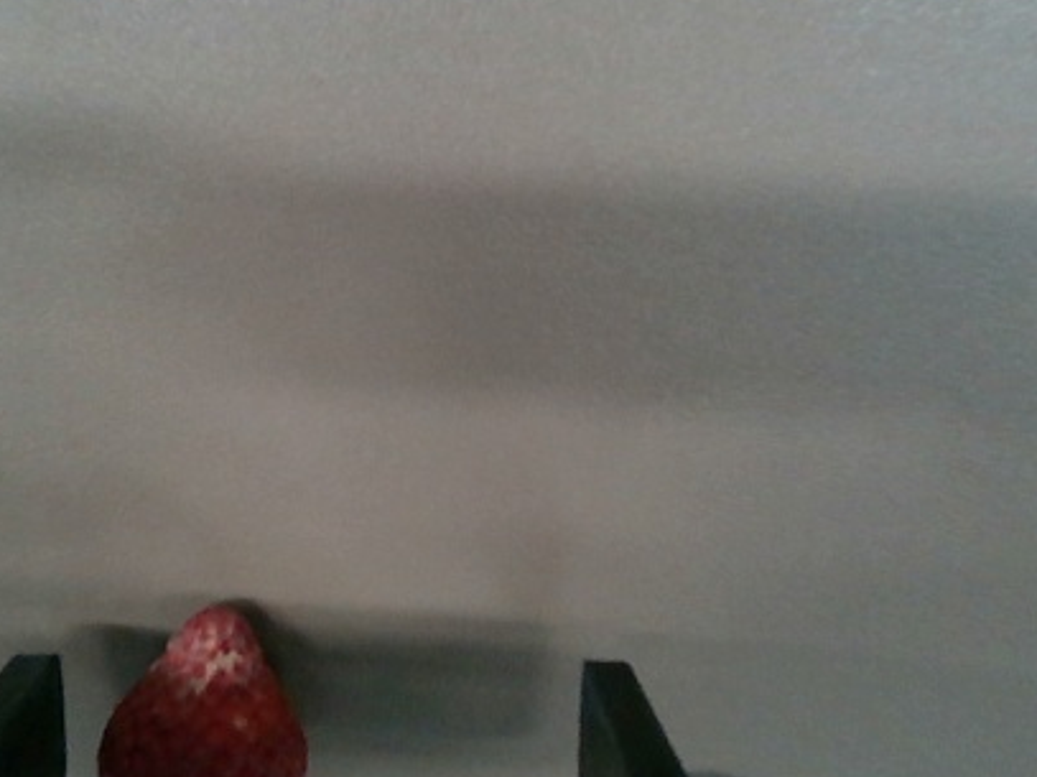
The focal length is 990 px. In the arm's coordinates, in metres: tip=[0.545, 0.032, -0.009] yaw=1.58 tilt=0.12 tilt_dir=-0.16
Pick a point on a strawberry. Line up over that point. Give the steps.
Strawberry: at (205, 750)
Going straight down, the gripper lands at: (331, 691)
Error right in the image ≈ -0.016 m
Error up in the image ≈ 0.005 m, after correcting for the viewing angle (in raw pixels, the point is below the landing spot)
Image right, in the arm's axes = (cos(yaw), sin(yaw)) = (cos(1.58), sin(1.58)) = (-0.009, 1.000)
Image up, in the arm's axes = (-sin(yaw), cos(yaw)) = (-1.000, -0.009)
Move = error right · image right + error up · image up = -0.016 · (-0.009, 1.000) + 0.005 · (-1.000, -0.009) = (-0.005, -0.016) m
Target = tip + move = (0.545, 0.032) + (-0.005, -0.016) = (0.540, 0.016) m
Distance to move = √((-0.005)² + (-0.016)²) = 0.017 m
Lined up before the move (within 0.02 m)? 0.017 < 0.02, so yes
